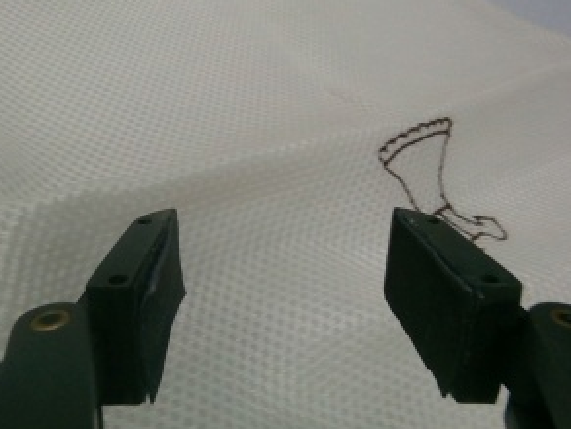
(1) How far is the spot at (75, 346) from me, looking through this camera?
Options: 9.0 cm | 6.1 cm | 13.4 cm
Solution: 6.1 cm
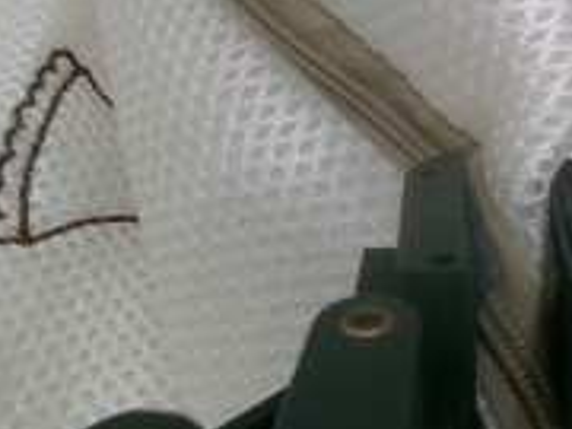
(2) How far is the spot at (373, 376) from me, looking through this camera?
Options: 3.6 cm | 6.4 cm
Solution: 6.4 cm
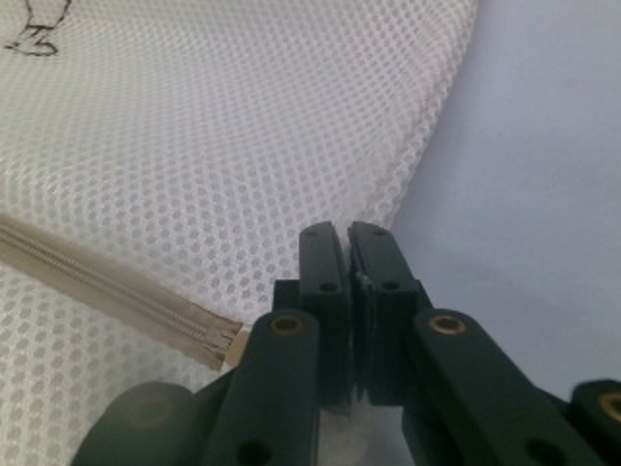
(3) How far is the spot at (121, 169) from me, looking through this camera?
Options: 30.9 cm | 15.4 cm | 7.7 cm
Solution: 15.4 cm
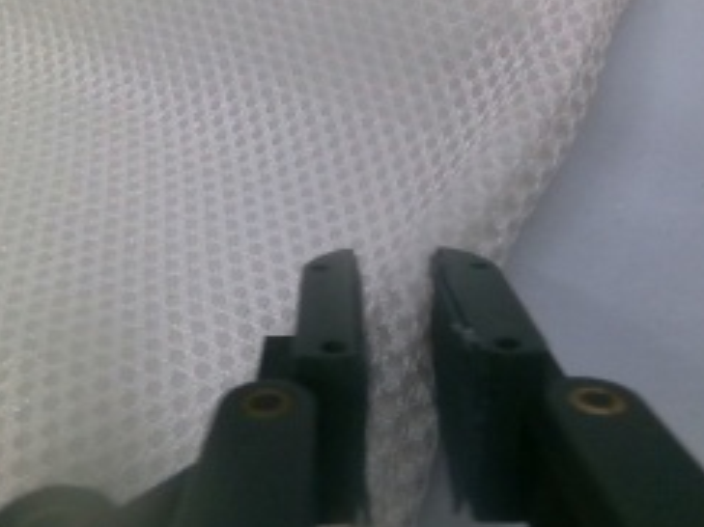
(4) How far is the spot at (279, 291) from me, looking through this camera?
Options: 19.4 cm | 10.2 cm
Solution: 10.2 cm
